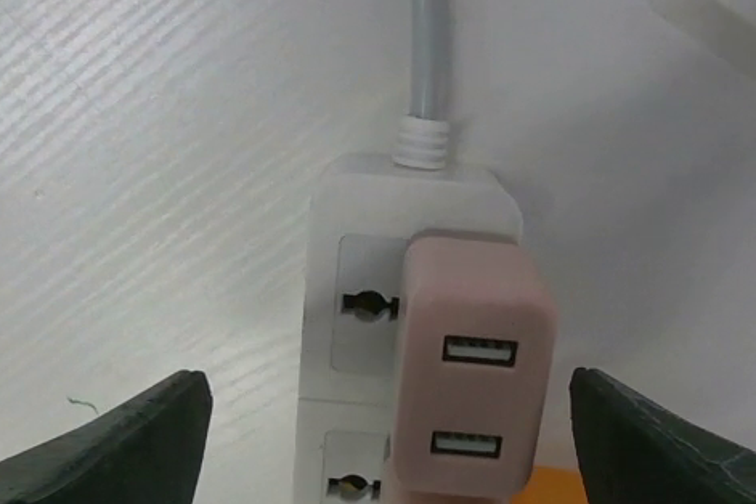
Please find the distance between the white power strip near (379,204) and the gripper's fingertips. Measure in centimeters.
4.0 centimetres.
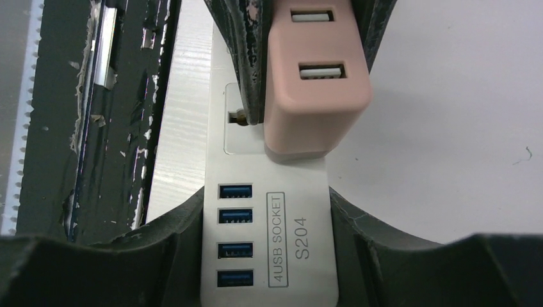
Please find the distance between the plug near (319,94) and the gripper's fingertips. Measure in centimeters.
8.7 centimetres.
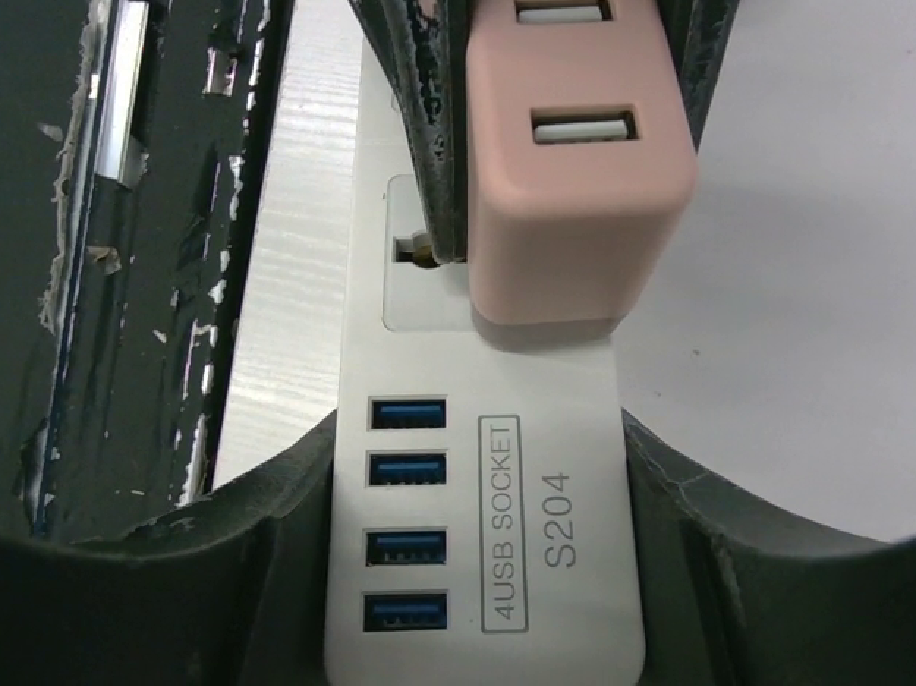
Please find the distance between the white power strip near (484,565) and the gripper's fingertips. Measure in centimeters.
5.4 centimetres.
